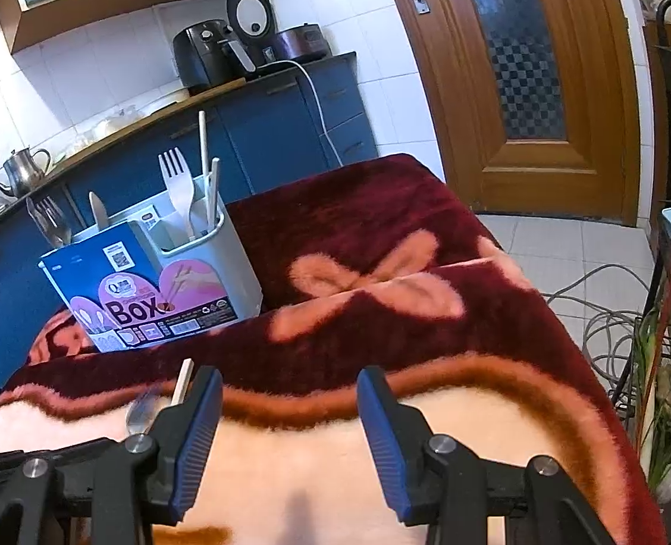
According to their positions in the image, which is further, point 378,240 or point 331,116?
point 331,116

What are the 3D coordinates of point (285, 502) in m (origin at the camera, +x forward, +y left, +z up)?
(0.149, 0.021, -0.110)

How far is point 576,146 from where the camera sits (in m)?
1.097

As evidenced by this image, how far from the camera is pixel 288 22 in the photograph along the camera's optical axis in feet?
4.489

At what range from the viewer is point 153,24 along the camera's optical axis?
1.103 metres

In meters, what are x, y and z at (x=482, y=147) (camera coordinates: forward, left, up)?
(1.307, -0.591, 0.491)

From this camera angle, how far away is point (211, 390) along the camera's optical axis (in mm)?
101

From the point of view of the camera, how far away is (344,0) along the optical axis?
119.9 centimetres

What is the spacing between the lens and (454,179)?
57.42 inches

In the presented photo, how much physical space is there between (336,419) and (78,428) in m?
0.214

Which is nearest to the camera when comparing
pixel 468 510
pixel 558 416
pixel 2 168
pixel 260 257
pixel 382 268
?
pixel 468 510

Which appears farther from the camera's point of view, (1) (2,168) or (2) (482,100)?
(2) (482,100)

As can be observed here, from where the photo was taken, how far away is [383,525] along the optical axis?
128 mm

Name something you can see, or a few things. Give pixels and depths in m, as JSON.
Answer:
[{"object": "wooden door", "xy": [494, 47], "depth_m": 1.041}, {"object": "box", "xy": [156, 285], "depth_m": 0.267}]

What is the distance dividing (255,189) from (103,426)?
2.942ft

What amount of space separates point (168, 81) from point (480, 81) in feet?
3.983

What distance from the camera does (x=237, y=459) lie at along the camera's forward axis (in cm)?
17.7

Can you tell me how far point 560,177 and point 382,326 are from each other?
1.335 metres
